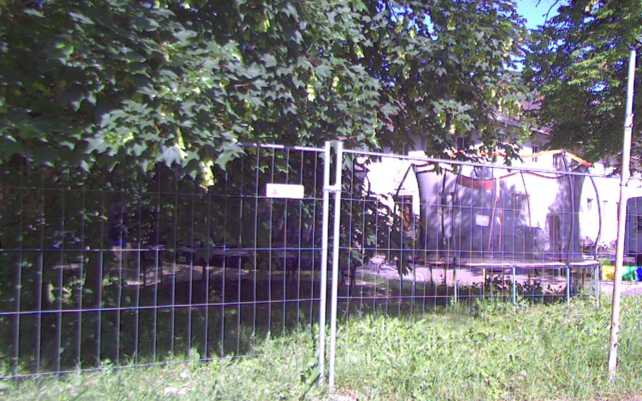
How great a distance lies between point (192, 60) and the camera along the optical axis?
327 centimetres

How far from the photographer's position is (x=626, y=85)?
15.2 feet

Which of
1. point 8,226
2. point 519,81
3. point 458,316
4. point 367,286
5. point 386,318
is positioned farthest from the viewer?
point 367,286

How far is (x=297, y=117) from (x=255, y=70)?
0.83 metres

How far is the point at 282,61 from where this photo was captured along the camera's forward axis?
3770 millimetres

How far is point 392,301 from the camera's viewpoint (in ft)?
31.8

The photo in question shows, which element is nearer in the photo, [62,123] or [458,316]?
[62,123]

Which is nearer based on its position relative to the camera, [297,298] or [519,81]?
[519,81]

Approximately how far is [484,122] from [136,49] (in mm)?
4177

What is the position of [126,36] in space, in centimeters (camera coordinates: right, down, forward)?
(-104, -85, 326)

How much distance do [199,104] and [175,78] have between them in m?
0.21

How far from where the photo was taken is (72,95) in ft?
10.3

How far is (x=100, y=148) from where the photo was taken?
314cm

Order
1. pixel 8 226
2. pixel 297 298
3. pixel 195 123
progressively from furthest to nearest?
pixel 297 298
pixel 8 226
pixel 195 123

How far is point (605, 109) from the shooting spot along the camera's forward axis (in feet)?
53.2

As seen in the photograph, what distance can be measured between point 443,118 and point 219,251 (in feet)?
17.2

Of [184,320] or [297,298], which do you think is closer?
[184,320]

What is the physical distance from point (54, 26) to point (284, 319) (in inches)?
205

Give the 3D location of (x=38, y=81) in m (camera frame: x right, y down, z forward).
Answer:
(-1.46, -0.59, 3.20)

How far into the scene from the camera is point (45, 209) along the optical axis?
5.44 m

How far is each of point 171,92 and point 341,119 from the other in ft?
5.90

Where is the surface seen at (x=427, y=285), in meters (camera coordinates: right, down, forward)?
(2.25, 1.71, 11.52)

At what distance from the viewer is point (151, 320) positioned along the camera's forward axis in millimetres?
6686
